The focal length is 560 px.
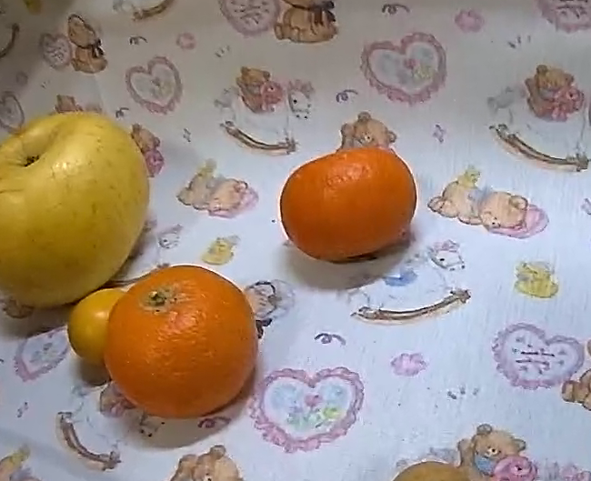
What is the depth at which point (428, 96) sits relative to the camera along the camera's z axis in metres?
0.228

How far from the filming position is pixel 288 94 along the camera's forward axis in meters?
0.257

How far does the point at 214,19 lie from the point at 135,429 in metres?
0.178

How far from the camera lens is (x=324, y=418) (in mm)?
163

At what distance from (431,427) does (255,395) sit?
0.194ft

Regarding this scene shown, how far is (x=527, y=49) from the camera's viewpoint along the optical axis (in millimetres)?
196

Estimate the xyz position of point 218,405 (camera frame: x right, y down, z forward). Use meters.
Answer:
(-0.025, 0.051, 0.171)

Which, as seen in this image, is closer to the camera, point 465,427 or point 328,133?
point 465,427

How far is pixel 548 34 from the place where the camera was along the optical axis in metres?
0.188

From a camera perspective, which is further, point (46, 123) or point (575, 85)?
point (46, 123)

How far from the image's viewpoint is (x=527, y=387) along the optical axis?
15.1cm

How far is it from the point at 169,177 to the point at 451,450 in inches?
8.54

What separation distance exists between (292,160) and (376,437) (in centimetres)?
15.2

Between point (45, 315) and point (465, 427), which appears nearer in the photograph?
point (465, 427)

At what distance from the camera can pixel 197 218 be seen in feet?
0.895

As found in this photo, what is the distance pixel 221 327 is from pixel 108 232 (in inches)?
3.64

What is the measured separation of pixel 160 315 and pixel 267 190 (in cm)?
11.9

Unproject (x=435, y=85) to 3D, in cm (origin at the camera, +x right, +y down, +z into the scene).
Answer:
(5.6, -6.7, 22.4)

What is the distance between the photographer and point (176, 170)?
0.988 feet

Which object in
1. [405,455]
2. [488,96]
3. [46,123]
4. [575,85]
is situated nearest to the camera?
[405,455]

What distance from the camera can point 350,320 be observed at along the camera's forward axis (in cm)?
19.2

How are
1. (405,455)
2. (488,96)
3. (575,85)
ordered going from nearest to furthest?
(405,455), (575,85), (488,96)

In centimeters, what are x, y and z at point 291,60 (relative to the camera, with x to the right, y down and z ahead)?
(-0.4, -8.2, 24.5)
